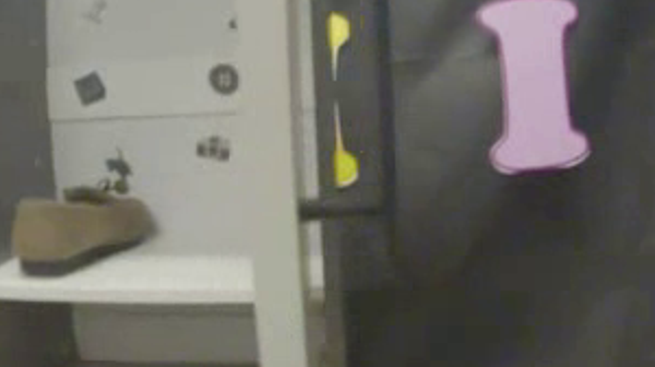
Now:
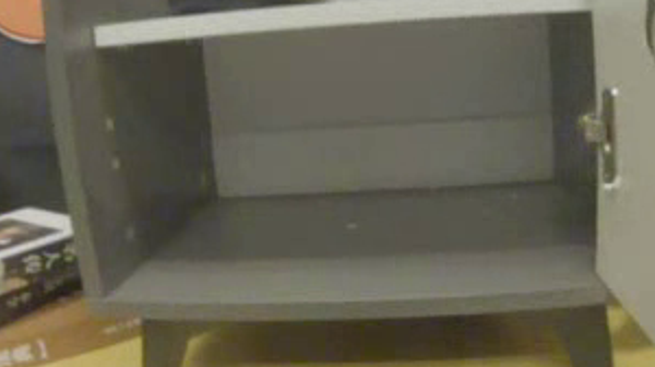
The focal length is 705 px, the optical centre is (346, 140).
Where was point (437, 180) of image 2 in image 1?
[237, 360]
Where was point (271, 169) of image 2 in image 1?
[113, 345]
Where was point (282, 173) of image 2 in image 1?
[121, 348]
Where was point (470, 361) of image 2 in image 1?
out of view
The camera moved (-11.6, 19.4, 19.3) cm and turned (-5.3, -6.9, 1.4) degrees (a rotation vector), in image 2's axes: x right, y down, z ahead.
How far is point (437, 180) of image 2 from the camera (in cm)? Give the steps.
Match in image 1: (237, 360)
Lens distortion: too large to triangulate
Depth by eye ≈ 67.9 cm
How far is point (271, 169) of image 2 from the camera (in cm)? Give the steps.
Match in image 1: (113, 345)
Lens distortion: too large to triangulate
Depth by eye ≈ 69.3 cm
